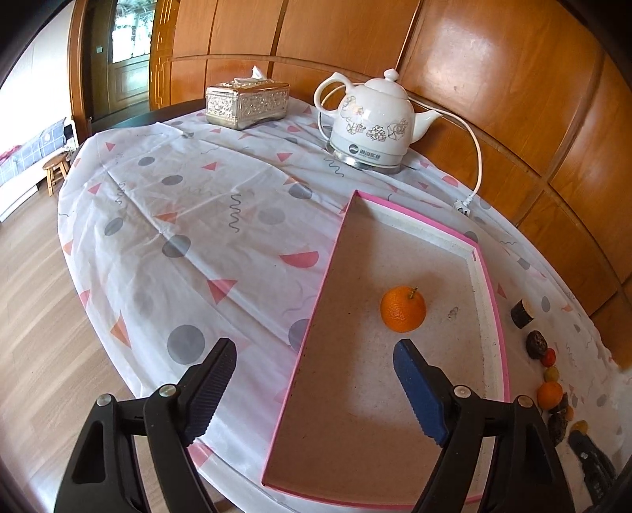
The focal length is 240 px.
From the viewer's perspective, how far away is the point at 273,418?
5.50 inches

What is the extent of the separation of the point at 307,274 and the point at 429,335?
129 millimetres

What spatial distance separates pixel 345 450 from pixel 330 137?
47.6 cm

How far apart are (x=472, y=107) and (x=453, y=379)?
493 millimetres

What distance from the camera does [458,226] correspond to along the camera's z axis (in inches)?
12.44

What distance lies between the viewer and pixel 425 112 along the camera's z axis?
1.093 feet

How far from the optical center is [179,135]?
1.220 feet

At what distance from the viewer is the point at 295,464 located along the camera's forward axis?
0.120m

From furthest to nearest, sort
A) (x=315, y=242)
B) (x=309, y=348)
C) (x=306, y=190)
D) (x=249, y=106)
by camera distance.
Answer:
1. (x=249, y=106)
2. (x=306, y=190)
3. (x=315, y=242)
4. (x=309, y=348)

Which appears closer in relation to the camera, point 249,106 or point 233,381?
point 233,381

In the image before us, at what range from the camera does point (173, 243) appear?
0.209m

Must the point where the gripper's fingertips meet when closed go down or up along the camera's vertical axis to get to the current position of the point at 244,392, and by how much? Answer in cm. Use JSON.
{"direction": "down", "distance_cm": 4.4}

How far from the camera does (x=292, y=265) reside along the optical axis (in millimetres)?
225

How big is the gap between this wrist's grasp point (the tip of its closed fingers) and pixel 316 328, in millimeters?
55

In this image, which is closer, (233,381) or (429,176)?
(233,381)

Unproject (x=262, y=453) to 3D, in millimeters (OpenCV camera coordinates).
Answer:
(-34, 116, 125)

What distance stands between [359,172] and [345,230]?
0.519 feet

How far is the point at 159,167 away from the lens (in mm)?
296

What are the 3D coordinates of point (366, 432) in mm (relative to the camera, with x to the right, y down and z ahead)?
(37, 110, 141)

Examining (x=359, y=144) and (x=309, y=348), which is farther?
(x=359, y=144)

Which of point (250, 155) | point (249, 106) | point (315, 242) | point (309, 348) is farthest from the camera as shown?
point (249, 106)

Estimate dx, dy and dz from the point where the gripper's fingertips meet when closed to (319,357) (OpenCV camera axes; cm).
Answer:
(0.5, 2.6, 4.1)

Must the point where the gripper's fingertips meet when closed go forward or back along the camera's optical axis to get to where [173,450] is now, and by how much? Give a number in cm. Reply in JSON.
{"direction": "back", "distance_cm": 8.7}

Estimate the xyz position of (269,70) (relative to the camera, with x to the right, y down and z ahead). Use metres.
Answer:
(-0.133, -0.615, 0.526)

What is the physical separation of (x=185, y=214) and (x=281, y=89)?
0.413 meters

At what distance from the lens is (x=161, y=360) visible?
146 millimetres

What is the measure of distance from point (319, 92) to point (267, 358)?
1.482ft
